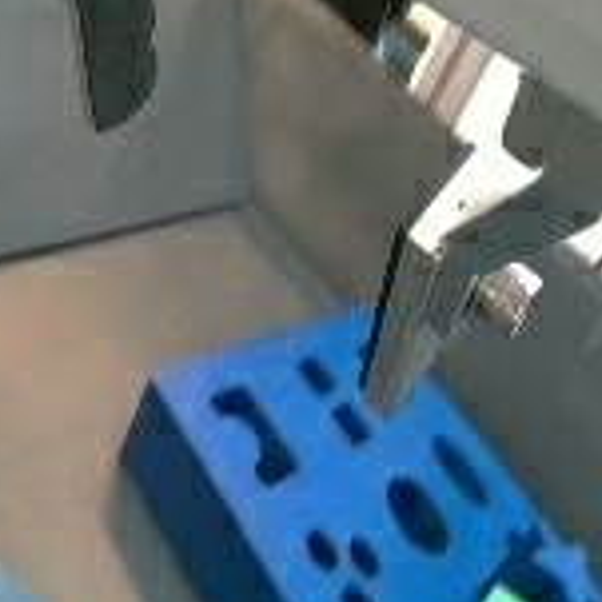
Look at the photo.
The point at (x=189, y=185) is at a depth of 54.7 centimetres.
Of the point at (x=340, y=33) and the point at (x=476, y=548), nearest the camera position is the point at (x=476, y=548).
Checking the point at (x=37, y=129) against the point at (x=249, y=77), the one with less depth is the point at (x=37, y=129).
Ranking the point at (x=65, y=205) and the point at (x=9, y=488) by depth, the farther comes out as the point at (x=65, y=205).
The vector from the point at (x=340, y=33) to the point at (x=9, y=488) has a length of 42.9 centimetres.
